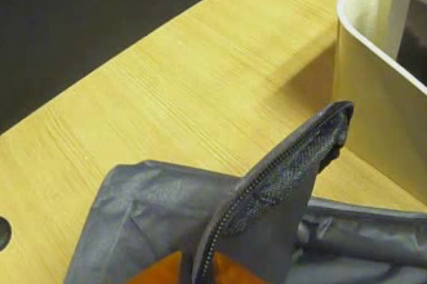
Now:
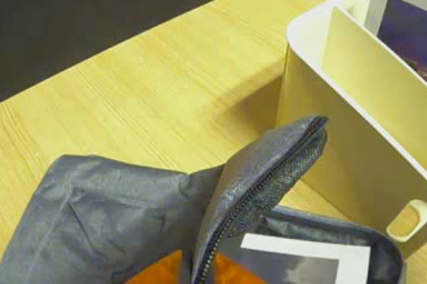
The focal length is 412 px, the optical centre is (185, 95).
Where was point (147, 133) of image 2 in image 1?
[199, 125]
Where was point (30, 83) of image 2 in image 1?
[70, 83]
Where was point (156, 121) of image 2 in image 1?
[207, 111]
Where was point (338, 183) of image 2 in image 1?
[413, 169]
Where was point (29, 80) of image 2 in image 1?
[68, 81]
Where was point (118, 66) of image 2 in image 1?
[159, 55]
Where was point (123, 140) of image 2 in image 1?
[174, 134]
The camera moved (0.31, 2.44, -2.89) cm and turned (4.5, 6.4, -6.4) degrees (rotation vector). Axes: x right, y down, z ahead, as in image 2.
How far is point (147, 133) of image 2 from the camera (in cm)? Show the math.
Match in image 1: (199, 125)
Lens distortion: too large to triangulate
Estimated depth ≈ 53.2 cm
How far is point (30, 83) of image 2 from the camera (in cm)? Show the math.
Match in image 1: (70, 83)
Lens distortion: too large to triangulate
Estimated depth ≈ 59.1 cm
